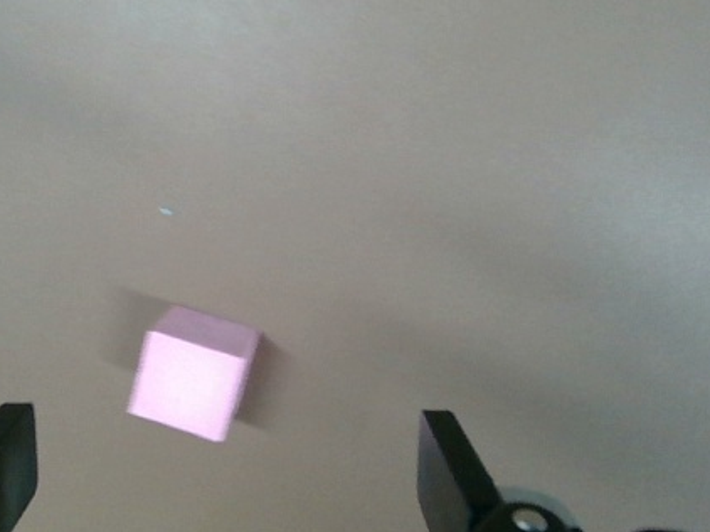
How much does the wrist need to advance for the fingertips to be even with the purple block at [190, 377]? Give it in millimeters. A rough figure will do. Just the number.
247
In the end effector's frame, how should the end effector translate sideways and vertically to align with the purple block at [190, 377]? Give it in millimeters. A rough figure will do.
left: 40, down: 76
